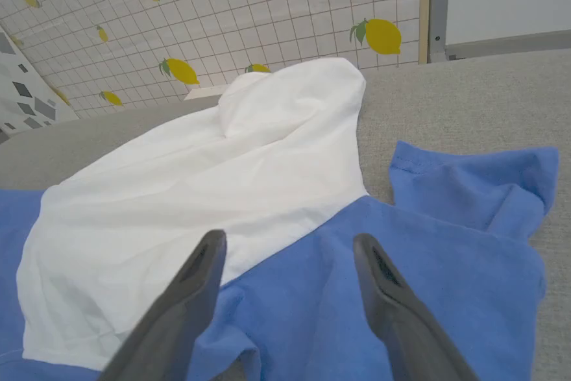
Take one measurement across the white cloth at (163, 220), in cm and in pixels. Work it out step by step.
Real span ≈ 34.5 cm
Edges: (23, 312), (363, 89)
Span in the image = √((363 − 23)² + (312 − 89)²) = 407 px
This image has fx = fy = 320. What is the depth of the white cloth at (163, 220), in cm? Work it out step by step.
Distance = focal length × real span ÷ span in the image = 320 × 34.5 ÷ 407 = 27.1 cm
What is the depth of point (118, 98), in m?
1.146
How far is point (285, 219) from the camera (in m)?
0.225
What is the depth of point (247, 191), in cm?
25.6
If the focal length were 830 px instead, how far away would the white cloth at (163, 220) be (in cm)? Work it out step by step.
Distance = focal length × real span ÷ span in the image = 830 × 34.5 ÷ 407 = 70.4 cm
